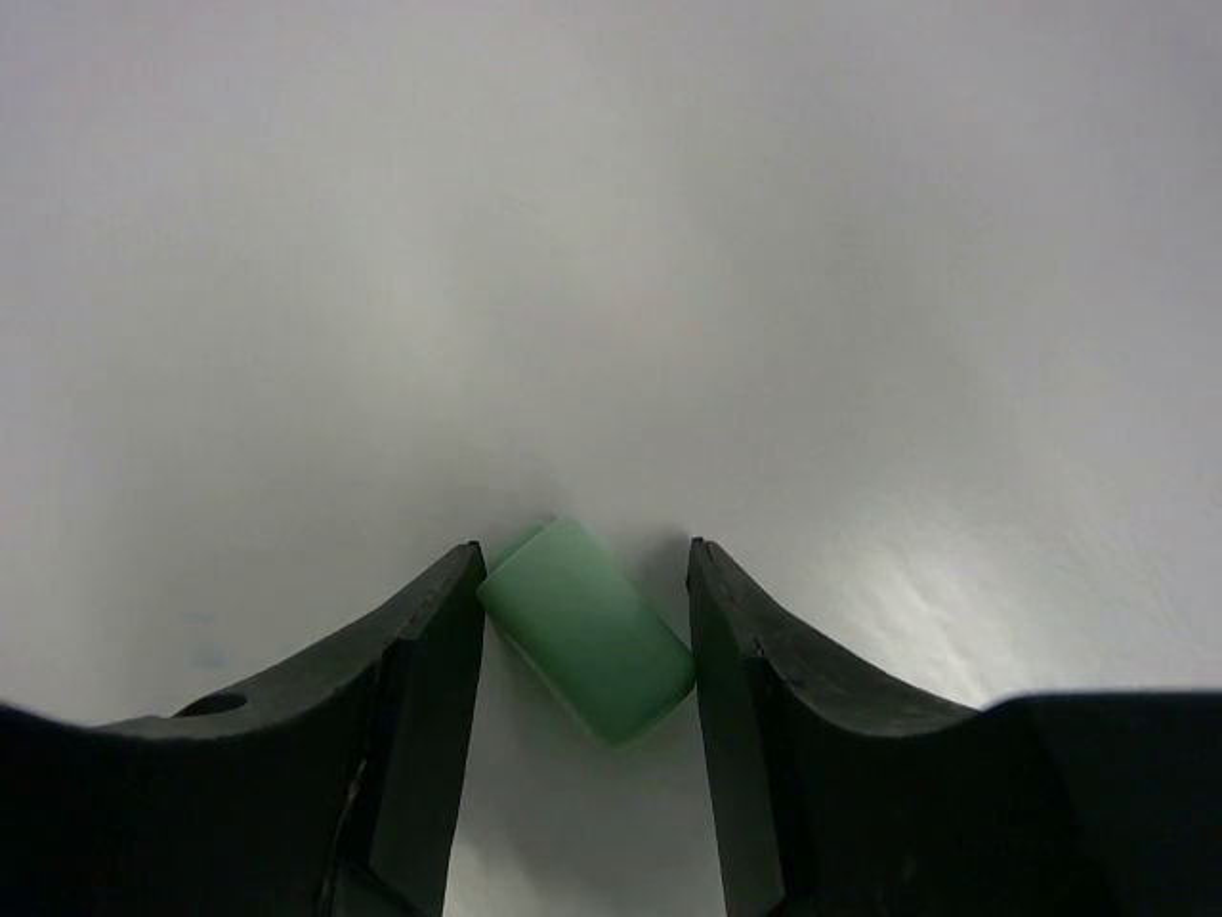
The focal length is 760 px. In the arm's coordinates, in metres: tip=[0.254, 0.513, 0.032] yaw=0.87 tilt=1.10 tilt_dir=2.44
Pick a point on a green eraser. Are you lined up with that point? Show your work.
Green eraser: at (587, 631)
Spot straight below the gripper: (588, 561)
Gap right in the picture ≈ 0.001 m
Gap up in the picture ≈ -0.014 m
Picture right, in the arm's axes = (cos(yaw), sin(yaw)) = (cos(0.87), sin(0.87)) = (0.645, 0.764)
Picture up, in the arm's axes = (-sin(yaw), cos(yaw)) = (-0.764, 0.645)
Move = gap right × picture right + gap up × picture up = 0.001 × (0.645, 0.764) + (-0.014) × (-0.764, 0.645) = (0.011, -0.008) m
Target = tip + move = (0.254, 0.513) + (0.011, -0.008) = (0.265, 0.505) m
Distance to move = √(0.011² + (-0.008)²) = 0.014 m
Lined up (within 0.02 m)? 0.014 < 0.02, so yes
